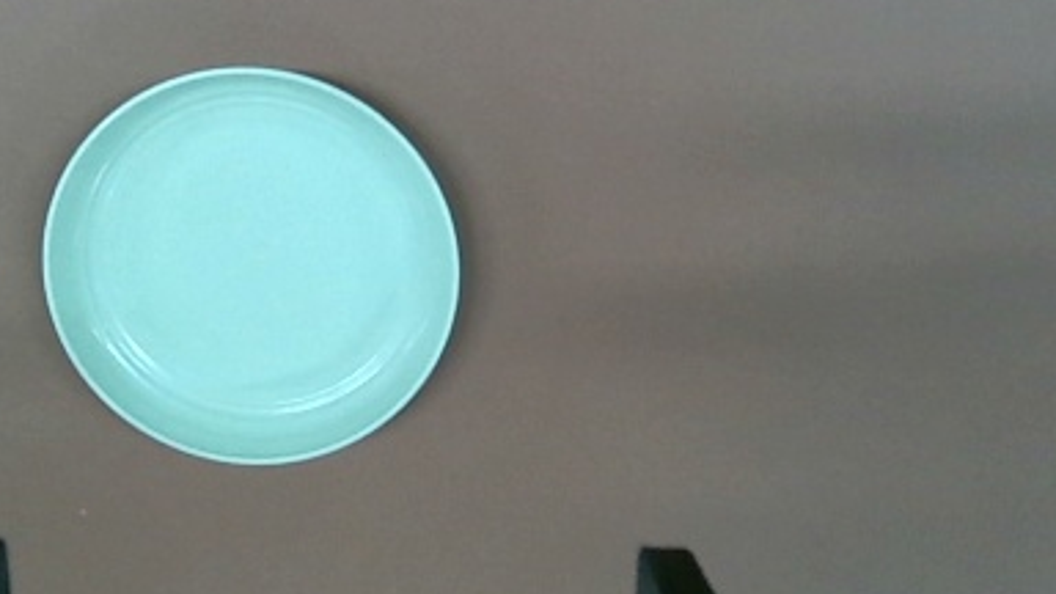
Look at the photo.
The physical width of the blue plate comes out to 19.8 centimeters.
